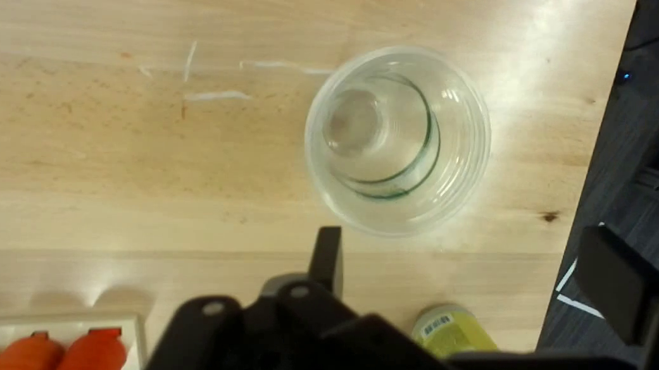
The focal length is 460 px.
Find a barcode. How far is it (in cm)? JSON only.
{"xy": [445, 318], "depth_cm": 41.0}
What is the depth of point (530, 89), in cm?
37.2
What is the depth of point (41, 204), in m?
0.312
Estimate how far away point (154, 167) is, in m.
0.321
